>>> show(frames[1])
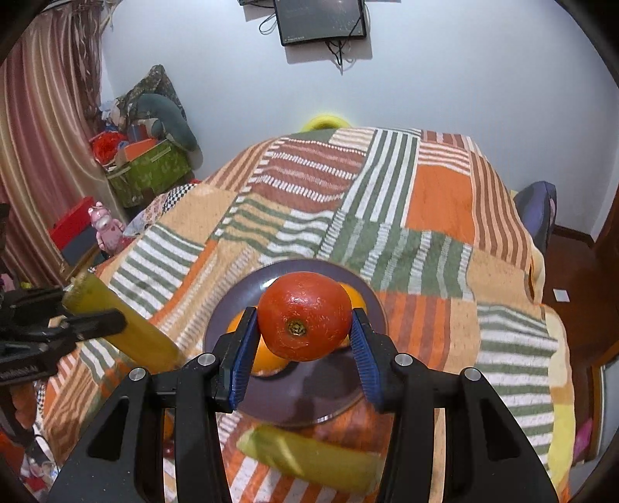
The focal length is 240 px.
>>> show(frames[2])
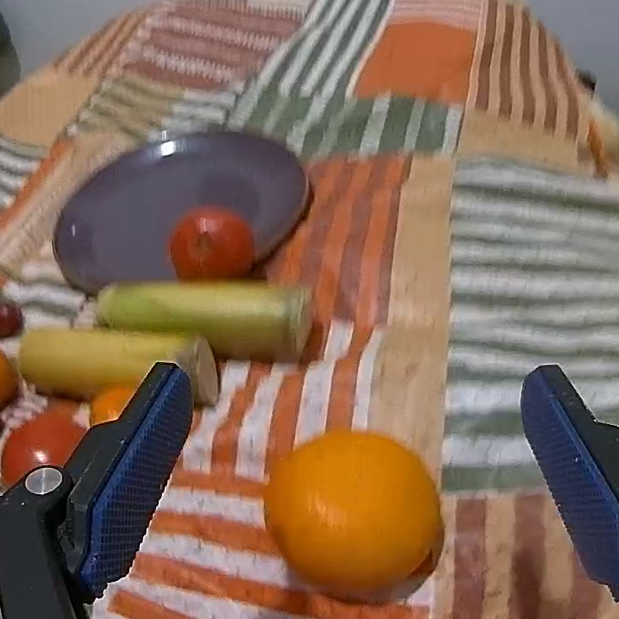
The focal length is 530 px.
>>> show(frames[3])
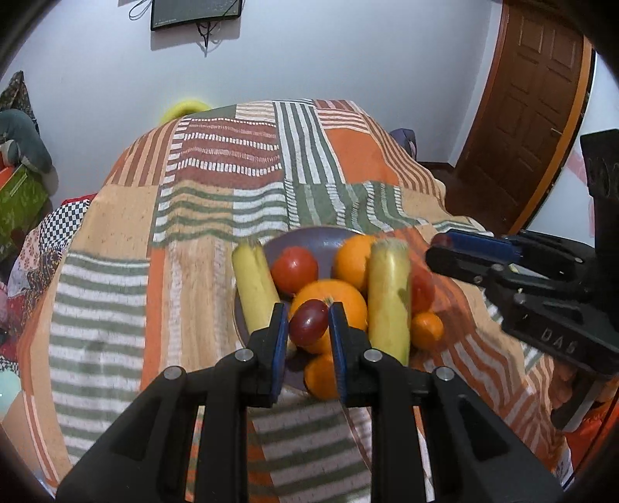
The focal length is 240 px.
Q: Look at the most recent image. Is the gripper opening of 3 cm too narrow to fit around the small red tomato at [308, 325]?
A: nope
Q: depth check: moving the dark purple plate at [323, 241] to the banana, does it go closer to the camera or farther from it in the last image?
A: closer
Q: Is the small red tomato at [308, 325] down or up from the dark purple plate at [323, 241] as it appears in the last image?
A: down
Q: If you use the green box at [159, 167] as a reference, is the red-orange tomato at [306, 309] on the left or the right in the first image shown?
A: right
